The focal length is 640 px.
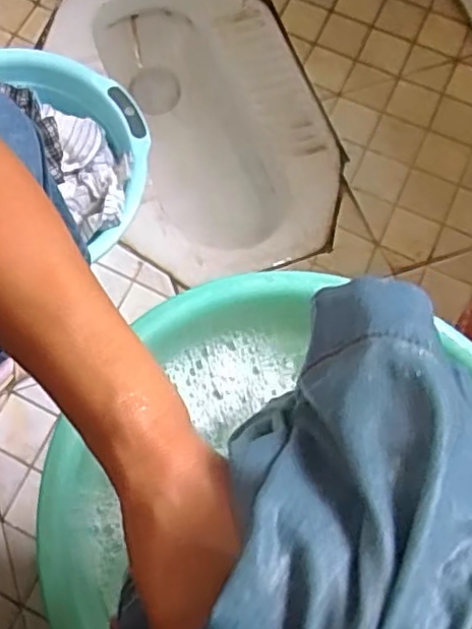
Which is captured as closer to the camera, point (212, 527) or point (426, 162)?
point (212, 527)

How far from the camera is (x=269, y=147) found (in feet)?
3.402

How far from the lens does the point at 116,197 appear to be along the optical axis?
0.763 m

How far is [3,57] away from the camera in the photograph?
82.2 cm

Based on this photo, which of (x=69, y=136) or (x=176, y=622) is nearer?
(x=176, y=622)

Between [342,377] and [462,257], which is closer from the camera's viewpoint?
[342,377]

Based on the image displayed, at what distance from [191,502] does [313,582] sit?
0.054m

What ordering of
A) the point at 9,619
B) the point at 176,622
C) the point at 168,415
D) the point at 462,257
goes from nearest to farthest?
1. the point at 176,622
2. the point at 168,415
3. the point at 9,619
4. the point at 462,257

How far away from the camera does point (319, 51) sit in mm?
1085

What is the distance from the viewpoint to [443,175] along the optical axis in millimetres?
1031

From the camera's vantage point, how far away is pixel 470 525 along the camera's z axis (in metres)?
0.231

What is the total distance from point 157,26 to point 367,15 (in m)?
0.346

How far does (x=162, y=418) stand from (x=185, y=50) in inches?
39.07

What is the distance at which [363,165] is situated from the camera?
1029 mm

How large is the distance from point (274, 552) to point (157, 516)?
0.048m

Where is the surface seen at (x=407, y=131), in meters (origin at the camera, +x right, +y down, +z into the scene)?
(0.252, -0.283, 1.049)

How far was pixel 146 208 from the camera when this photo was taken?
0.919 m

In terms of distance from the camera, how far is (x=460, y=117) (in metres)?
1.072

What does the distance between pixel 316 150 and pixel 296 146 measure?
32 millimetres

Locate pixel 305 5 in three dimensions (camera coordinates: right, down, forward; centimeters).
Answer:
(10.6, -50.9, 108.4)

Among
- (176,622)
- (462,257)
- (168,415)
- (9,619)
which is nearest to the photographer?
(176,622)

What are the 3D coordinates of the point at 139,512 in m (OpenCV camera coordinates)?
(-0.038, 0.075, 0.243)

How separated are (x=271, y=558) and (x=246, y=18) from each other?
103.0 centimetres
